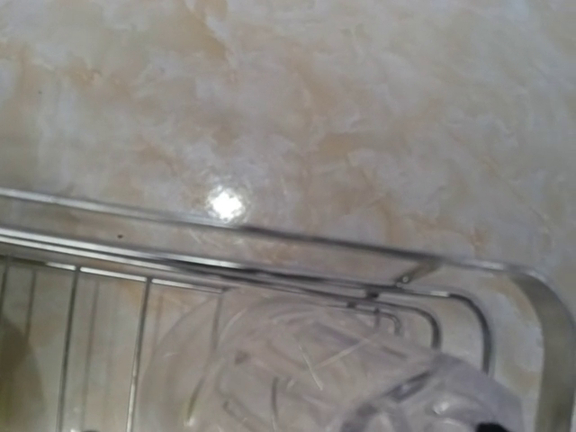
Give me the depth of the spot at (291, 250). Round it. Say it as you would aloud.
Twenty centimetres.
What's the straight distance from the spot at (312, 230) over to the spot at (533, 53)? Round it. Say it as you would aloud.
Sixteen centimetres.
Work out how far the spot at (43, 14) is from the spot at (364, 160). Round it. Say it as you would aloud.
Eighteen centimetres.
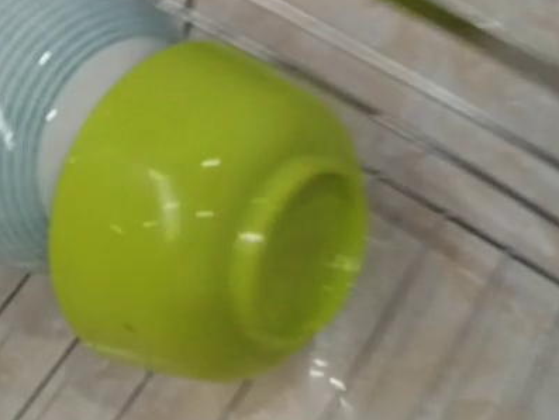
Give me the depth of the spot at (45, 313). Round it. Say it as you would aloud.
Twenty-eight centimetres.
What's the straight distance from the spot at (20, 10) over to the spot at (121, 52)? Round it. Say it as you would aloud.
Three centimetres.
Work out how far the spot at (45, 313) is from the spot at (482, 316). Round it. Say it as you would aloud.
Eighteen centimetres.
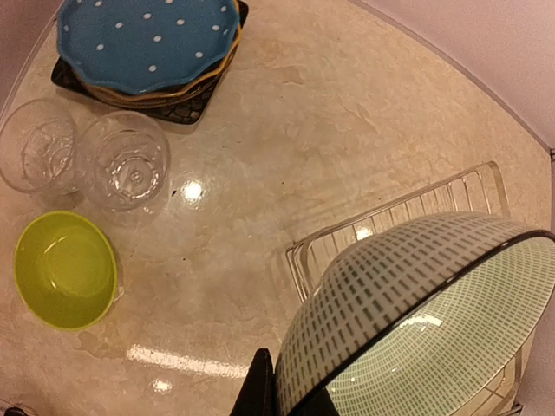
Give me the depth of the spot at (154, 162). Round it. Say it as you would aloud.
Thirty-one centimetres.
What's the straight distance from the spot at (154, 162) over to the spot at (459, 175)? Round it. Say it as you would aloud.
Forty-six centimetres.
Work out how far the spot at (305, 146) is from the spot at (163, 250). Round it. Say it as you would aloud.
Twenty-one centimetres.
